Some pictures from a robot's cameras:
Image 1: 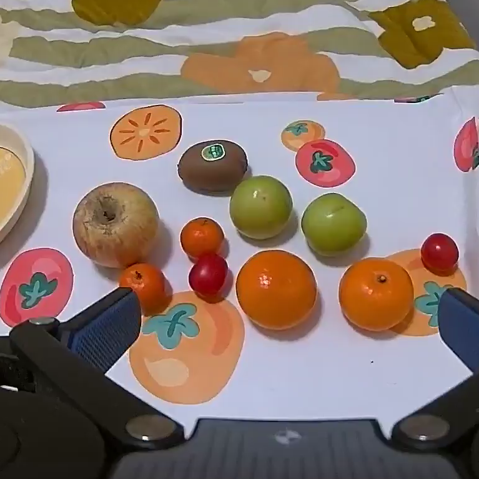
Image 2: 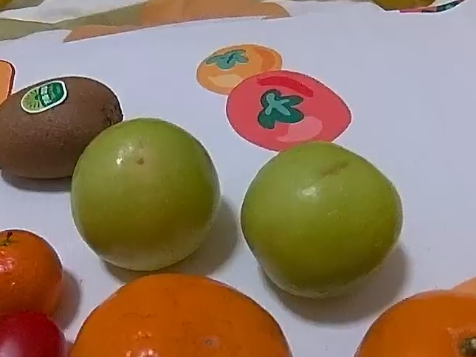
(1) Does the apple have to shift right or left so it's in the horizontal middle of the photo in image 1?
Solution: Left.
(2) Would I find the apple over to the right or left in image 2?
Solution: Right.
